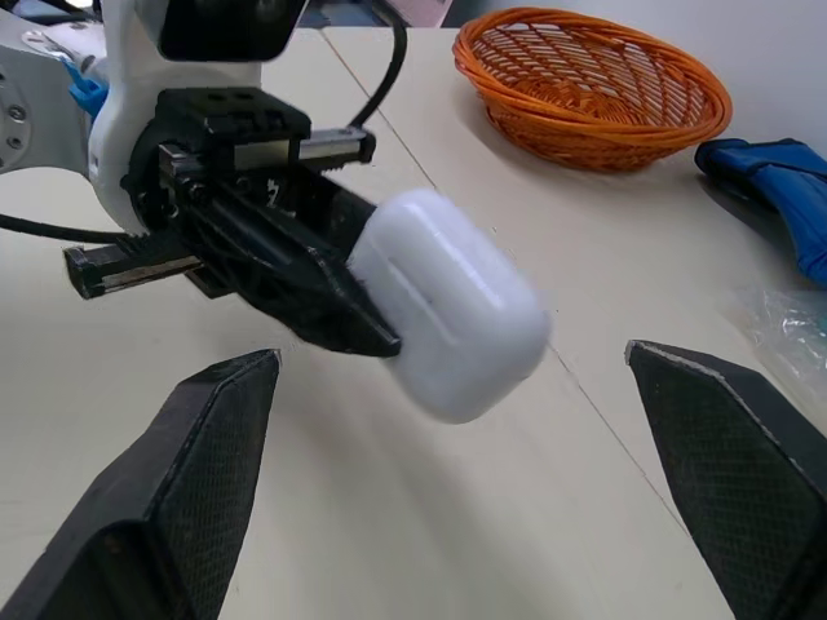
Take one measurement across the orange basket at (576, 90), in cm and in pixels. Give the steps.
True size: about 26.3 cm
Edges: (454, 52), (719, 135)
Size in the image = sqrt((719 - 454)^2 + (135 - 52)^2) = 278 px
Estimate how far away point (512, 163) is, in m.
0.49
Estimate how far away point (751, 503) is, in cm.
6.7
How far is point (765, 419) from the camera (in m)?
0.07
